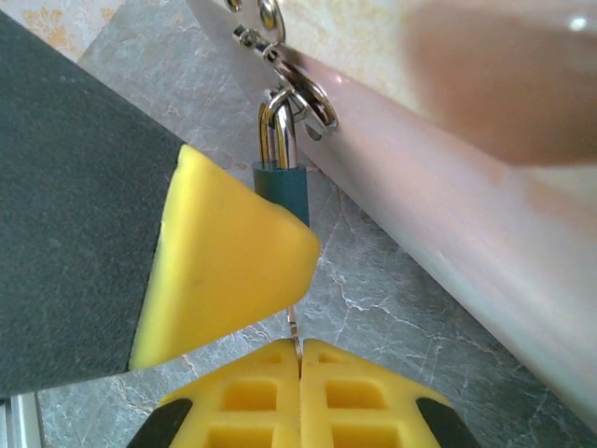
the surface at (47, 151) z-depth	1.9 inches
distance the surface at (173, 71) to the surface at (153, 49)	2.7 inches
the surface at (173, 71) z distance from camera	12.7 inches
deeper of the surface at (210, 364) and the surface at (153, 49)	the surface at (153, 49)
